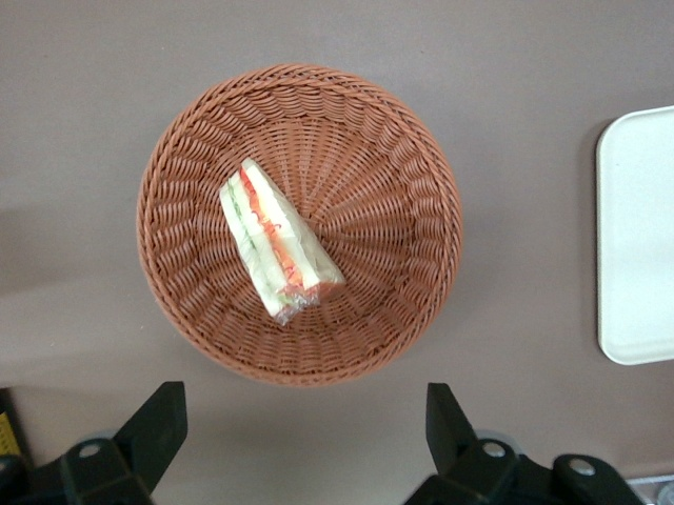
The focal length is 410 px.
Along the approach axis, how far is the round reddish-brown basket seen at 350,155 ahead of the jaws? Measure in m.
0.246 m along the approach axis.
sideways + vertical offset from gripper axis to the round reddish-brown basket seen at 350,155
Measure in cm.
Go 2.3 cm right and 11.1 cm up.
